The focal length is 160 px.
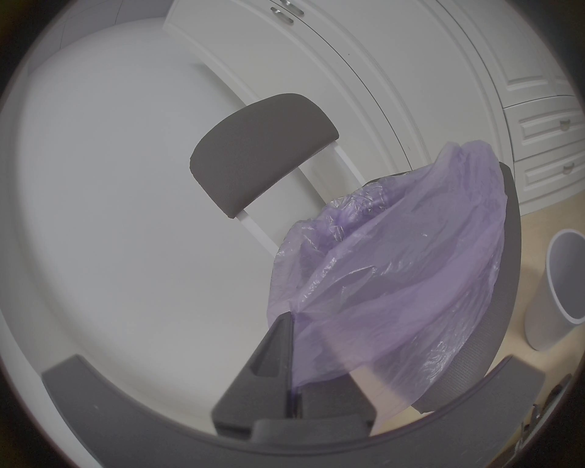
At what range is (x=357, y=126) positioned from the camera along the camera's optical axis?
1.452 feet

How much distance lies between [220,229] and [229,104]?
721 millimetres

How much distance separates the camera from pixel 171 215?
19.26 inches

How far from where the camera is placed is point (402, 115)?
13.65 inches

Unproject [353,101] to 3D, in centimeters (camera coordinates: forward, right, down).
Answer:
(38.8, 19.5, -42.2)

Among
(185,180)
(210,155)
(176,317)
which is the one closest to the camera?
(210,155)

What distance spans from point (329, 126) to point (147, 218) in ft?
2.067

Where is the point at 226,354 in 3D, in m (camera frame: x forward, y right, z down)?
(0.486, -0.250, 0.459)

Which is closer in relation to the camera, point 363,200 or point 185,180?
point 363,200

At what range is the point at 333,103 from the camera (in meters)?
0.420

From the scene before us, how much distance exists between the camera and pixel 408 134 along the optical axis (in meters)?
0.377

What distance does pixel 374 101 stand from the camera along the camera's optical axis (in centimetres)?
35.9

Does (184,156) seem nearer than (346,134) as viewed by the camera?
No

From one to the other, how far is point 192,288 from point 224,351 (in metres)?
0.270

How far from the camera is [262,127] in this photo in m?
0.326

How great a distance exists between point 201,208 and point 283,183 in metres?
0.445

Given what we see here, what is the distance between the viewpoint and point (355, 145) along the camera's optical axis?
0.491 metres

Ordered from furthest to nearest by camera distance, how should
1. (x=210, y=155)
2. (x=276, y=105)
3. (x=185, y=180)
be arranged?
(x=185, y=180), (x=276, y=105), (x=210, y=155)

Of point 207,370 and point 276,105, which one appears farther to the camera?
point 207,370

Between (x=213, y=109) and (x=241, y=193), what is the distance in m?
0.720

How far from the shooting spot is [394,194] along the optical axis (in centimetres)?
22.9

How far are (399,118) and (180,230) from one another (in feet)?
2.714

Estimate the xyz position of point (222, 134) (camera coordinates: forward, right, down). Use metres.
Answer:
(0.301, -0.157, -0.225)
